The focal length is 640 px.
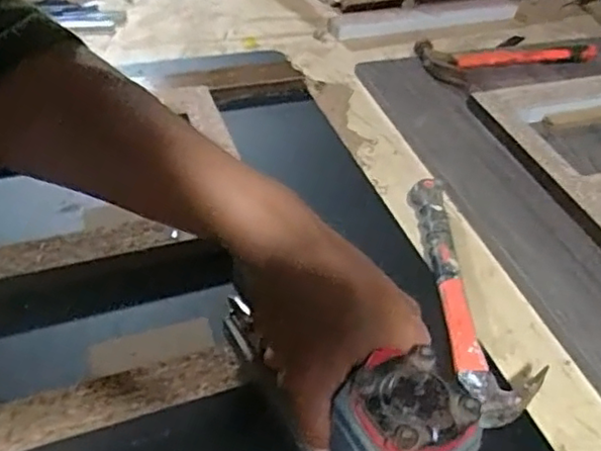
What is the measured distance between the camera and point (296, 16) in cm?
95.2

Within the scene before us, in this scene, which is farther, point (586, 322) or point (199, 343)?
point (586, 322)

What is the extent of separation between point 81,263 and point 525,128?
1.505 feet

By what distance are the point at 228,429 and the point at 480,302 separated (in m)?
0.242

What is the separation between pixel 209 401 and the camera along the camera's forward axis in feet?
1.384

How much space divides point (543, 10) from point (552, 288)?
0.684 m

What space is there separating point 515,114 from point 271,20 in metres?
0.414

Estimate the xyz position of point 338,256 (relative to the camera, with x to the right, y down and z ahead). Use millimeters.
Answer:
(18, 14, 295)

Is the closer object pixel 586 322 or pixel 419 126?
pixel 586 322

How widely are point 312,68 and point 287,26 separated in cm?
12.1

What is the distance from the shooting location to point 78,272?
51.4cm

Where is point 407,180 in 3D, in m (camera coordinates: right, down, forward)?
(0.109, -0.046, 0.639)

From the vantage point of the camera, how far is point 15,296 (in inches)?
19.57

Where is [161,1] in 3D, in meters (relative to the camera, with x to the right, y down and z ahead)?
(-0.210, -0.345, 1.012)

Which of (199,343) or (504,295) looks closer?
(199,343)

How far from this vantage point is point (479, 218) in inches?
23.29

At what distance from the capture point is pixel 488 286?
54.8cm

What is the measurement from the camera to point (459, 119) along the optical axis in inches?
28.03

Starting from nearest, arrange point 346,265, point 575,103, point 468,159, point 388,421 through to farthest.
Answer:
point 388,421, point 346,265, point 468,159, point 575,103

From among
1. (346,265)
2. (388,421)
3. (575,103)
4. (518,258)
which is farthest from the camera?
(575,103)

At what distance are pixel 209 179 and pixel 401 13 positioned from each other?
741 millimetres

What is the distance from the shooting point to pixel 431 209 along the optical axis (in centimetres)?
57.9

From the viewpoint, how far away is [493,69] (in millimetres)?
802
